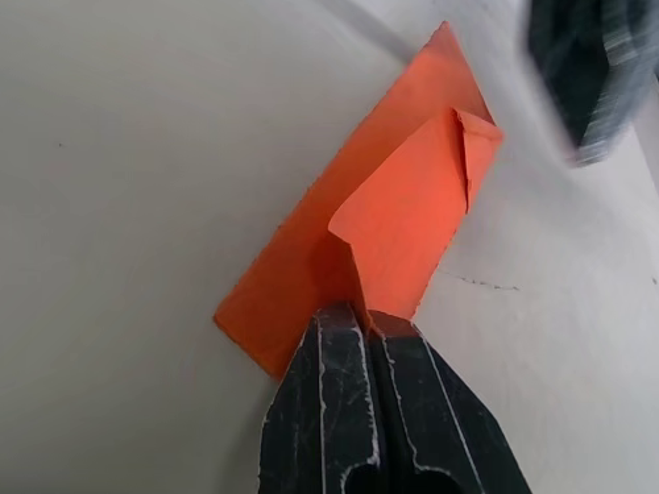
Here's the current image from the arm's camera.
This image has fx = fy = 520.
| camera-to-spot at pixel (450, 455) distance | 0.060m |
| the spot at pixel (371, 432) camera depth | 0.061m |
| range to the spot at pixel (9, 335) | 0.074m |
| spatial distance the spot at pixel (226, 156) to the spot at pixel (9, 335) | 0.054m |
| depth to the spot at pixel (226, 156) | 0.109m |
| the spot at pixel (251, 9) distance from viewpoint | 0.132m |
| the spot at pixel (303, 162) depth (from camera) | 0.123m |
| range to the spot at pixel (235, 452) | 0.088m |
